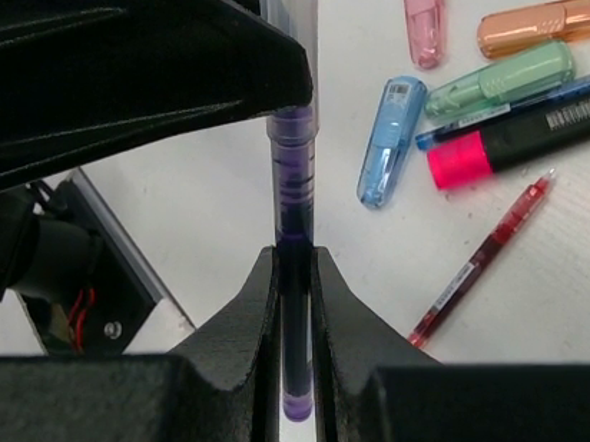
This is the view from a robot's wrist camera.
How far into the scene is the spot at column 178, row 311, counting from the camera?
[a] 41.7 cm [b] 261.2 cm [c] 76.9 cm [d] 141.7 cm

a

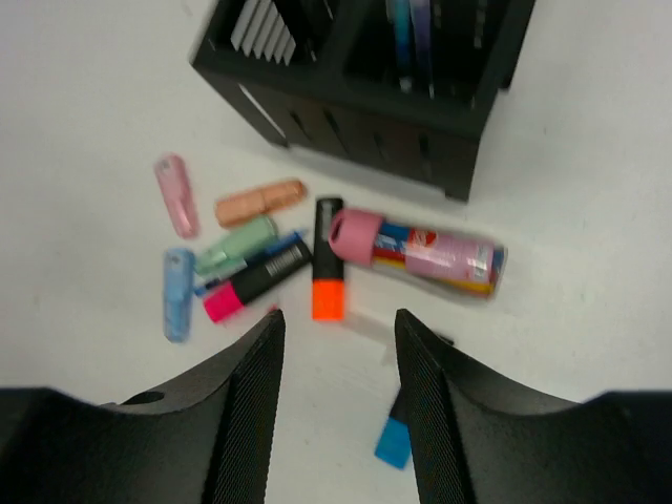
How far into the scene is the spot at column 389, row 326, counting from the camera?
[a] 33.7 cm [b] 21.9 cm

a

